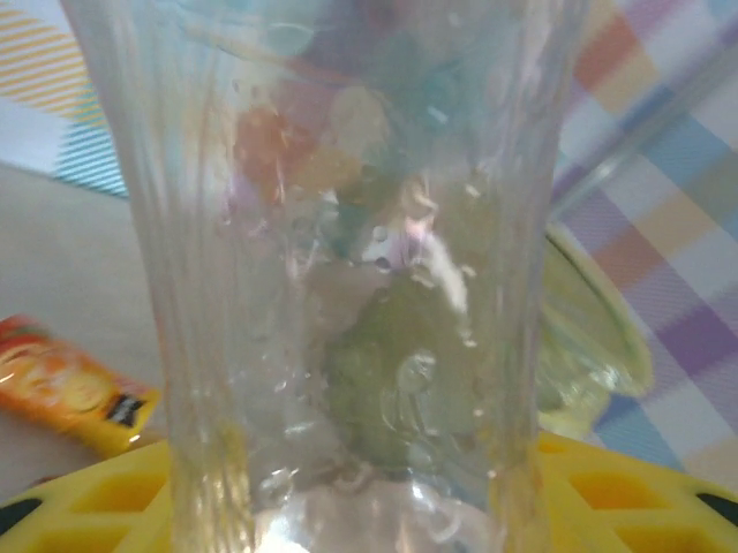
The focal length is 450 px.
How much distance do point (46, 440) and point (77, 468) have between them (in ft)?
0.10

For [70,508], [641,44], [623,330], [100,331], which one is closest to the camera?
[70,508]

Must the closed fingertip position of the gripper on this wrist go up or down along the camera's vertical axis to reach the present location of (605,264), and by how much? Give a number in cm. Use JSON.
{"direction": "up", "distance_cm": 6.0}

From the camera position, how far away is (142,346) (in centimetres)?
44.2

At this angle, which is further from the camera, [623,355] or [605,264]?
[605,264]

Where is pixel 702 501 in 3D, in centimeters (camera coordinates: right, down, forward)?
(4.6, 3.0, 6.0)

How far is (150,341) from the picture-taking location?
45.1 cm

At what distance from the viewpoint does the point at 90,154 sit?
0.50m

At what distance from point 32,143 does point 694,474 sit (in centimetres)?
97.8

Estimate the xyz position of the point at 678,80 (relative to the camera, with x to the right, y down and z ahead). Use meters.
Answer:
(0.521, -0.327, 0.739)

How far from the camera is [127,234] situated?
52.1cm

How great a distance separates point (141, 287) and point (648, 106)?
32.98 inches

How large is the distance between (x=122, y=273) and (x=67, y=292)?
0.06m

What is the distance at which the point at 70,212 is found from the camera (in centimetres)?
49.0

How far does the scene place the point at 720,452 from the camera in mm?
659

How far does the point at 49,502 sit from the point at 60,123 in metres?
0.53

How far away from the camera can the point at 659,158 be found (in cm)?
78.3

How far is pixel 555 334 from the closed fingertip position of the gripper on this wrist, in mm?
310

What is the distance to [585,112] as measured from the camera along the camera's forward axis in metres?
0.73

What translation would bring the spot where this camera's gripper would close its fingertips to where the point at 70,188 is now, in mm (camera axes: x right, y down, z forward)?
(-333, -137, 419)

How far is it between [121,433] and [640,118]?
89.7 cm

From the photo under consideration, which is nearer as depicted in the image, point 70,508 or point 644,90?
point 70,508

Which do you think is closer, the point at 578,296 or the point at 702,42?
the point at 578,296

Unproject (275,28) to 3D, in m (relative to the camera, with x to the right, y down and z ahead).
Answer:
(-0.046, -0.132, 0.237)

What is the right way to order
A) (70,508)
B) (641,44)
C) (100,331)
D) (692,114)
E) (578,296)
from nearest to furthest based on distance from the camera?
(70,508) < (100,331) < (578,296) < (641,44) < (692,114)

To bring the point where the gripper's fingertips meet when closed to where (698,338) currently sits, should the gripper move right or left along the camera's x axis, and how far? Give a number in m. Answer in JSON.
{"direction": "right", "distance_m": 0.525}

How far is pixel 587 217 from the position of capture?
857 millimetres
